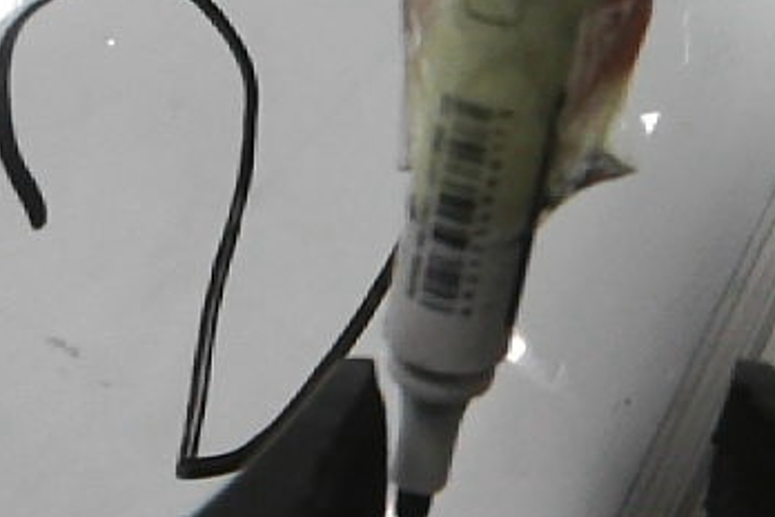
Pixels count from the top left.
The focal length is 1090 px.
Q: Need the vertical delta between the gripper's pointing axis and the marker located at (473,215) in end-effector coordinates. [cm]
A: 2.0 cm up.
